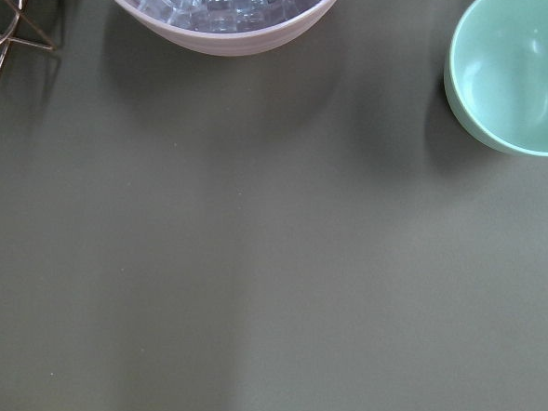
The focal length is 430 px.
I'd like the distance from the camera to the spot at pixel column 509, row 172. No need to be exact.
14 inches

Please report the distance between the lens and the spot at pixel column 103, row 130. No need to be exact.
14 inches

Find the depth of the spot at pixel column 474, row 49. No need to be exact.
14 inches

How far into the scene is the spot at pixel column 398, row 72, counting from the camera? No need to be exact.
14 inches

